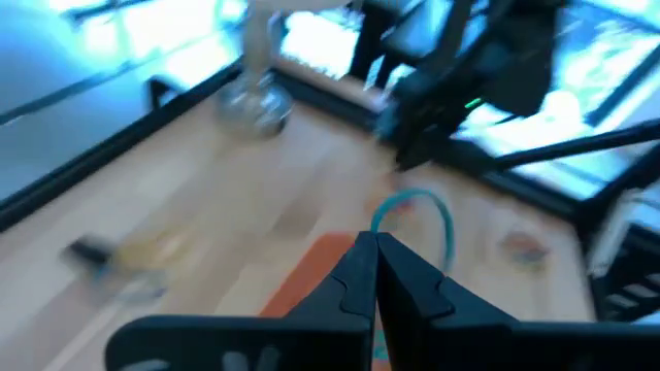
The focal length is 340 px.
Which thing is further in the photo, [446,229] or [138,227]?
[446,229]

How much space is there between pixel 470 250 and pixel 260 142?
378 mm

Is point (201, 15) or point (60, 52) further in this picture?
point (201, 15)

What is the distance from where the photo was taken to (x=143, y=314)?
0.335m

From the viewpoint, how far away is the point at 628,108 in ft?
7.387

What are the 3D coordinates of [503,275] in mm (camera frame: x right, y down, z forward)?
(254, 128, 493)

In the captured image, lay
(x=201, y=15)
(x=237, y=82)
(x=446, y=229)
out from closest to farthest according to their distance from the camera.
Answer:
(x=446, y=229) < (x=237, y=82) < (x=201, y=15)

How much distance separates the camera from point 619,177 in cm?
56.3

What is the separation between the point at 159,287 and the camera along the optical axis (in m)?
0.357

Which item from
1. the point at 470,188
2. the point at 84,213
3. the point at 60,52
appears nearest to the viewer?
the point at 84,213

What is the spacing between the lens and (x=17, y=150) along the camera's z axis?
1.570 meters

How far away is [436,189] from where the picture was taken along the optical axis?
0.595 m

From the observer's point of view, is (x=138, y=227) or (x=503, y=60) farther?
(x=138, y=227)

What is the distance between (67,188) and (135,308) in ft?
0.623

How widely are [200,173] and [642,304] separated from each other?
87.0 centimetres

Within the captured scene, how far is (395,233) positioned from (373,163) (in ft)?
0.500

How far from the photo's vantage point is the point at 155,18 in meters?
2.774

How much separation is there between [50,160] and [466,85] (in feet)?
6.339

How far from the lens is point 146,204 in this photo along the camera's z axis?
0.423m

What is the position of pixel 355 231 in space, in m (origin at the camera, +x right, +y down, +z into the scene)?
(0.032, 0.060, 0.481)

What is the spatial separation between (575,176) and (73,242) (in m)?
0.861

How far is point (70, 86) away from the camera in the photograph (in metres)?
1.964

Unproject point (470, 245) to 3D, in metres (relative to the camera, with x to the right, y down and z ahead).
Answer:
(0.214, 0.088, 0.518)
